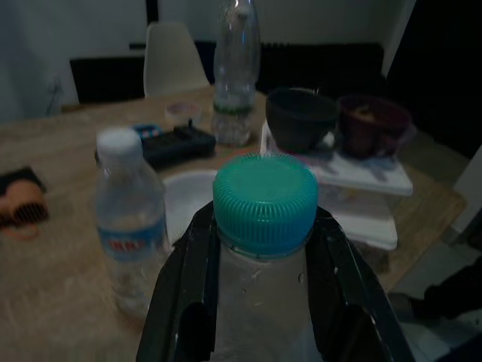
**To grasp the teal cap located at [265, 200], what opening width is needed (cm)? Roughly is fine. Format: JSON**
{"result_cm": 3}

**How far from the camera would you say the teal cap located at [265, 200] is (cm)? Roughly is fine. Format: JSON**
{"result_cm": 7}

